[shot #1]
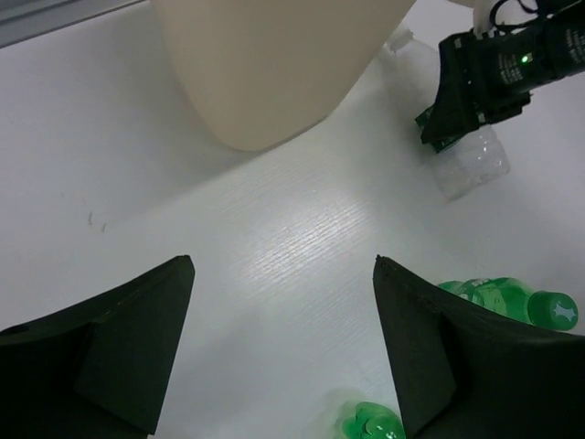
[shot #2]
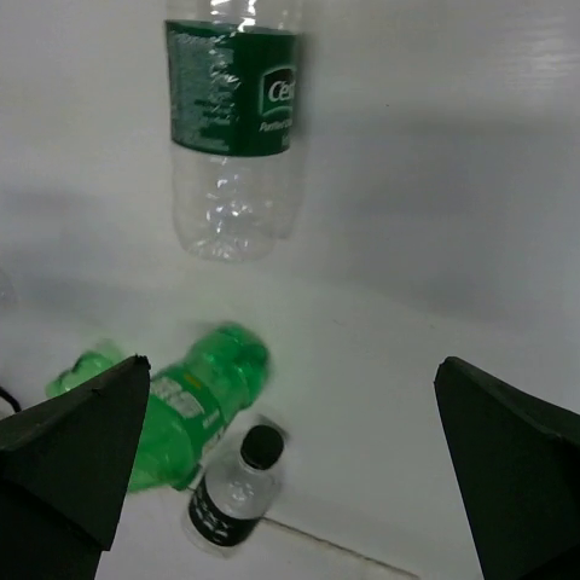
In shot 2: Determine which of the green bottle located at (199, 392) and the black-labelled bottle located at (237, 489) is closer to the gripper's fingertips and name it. The green bottle.
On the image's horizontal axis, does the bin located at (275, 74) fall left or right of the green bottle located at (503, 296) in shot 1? Left.
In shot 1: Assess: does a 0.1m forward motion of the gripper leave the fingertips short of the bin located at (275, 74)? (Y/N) Y.
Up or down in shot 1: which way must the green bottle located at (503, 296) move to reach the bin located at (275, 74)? Up.
